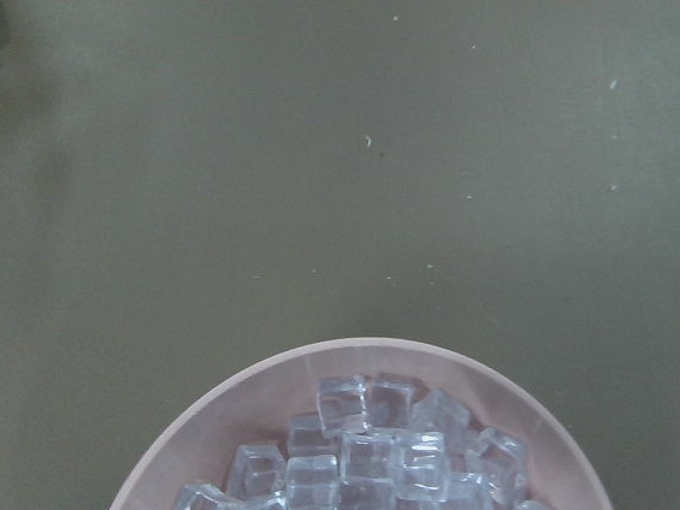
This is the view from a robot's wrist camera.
Next: overall length of the ice located at x=497, y=454.
A) 3.3 cm
B) 1.6 cm
A
Jaw opening for the ice located at x=497, y=454?
A) 11.4 cm
B) 3.9 cm
C) 2.3 cm
D) 6.7 cm
C
